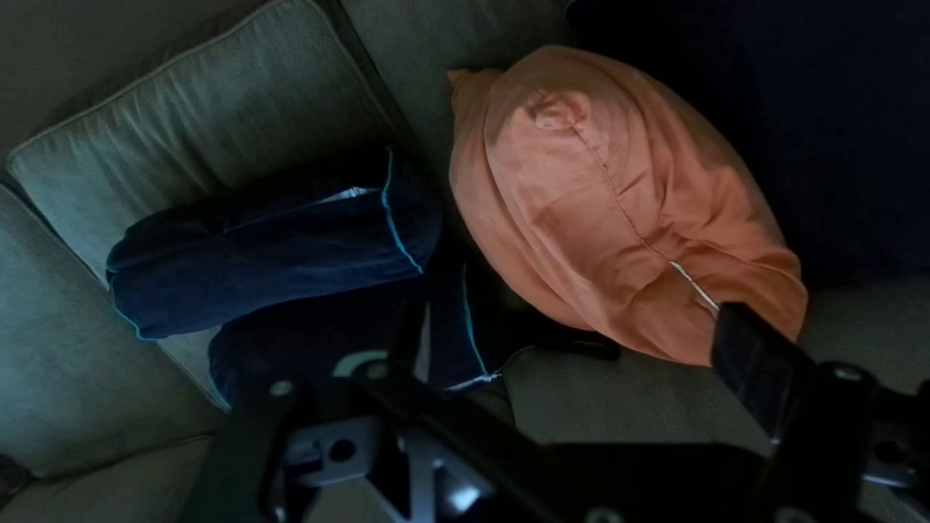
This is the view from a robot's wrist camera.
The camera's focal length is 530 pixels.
Looking at the orange pillow, how wide is it?
Options: 251mm | 116mm
251mm
Guess how far the orange pillow is from the lens.
Options: 466mm | 326mm
466mm
